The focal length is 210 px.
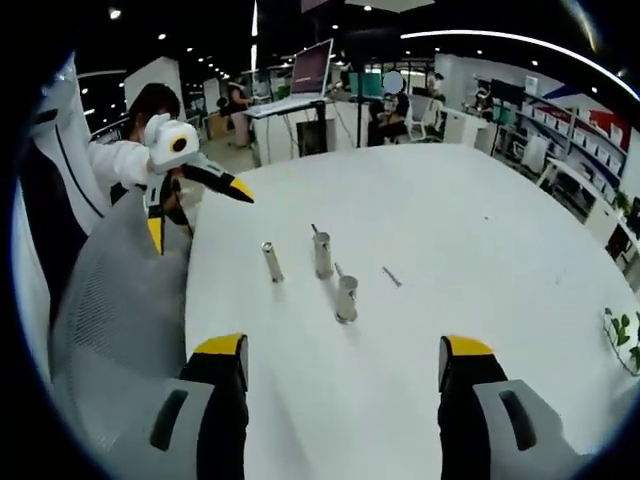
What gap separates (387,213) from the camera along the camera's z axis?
1.275 ft

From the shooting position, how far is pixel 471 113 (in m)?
3.077

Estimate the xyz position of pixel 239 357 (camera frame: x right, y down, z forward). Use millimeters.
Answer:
(-42, 51, 79)

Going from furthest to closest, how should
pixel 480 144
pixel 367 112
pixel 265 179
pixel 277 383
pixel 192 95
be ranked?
pixel 192 95, pixel 480 144, pixel 367 112, pixel 265 179, pixel 277 383

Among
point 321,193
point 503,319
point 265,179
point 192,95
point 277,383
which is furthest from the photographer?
point 192,95

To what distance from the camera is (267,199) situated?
1.455ft

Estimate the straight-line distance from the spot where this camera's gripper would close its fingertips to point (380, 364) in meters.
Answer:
0.103

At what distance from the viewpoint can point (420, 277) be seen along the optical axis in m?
0.275

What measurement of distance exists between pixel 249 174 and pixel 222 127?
4765mm

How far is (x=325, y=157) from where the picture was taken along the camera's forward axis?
2.043 ft

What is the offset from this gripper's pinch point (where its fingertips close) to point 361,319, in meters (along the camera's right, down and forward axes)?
(0.029, 0.026, 0.109)

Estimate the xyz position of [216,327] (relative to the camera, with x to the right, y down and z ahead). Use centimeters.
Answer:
(-14.7, 10.5, 22.3)

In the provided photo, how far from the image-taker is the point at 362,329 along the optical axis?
0.224 meters

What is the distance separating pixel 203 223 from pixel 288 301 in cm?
28.4

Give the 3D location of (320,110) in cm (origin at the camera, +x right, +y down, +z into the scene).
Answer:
(-5.5, -59.0, 80.1)

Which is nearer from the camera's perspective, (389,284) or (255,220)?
(389,284)

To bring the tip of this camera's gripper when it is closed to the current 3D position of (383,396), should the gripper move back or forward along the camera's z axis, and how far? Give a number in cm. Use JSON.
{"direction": "forward", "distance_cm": 4.0}

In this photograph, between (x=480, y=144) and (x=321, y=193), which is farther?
(x=480, y=144)

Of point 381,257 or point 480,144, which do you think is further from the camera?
point 480,144

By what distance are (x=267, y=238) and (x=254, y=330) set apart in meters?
0.166

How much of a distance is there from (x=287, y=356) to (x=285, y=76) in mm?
5325

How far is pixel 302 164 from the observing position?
58.3 centimetres

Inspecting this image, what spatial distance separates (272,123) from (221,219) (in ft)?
5.518

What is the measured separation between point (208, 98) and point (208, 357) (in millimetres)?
5616

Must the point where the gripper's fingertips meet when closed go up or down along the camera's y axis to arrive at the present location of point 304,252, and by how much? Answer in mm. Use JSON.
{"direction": "up", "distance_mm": 49}

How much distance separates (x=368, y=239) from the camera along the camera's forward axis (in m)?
0.336

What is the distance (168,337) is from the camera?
20.2 cm
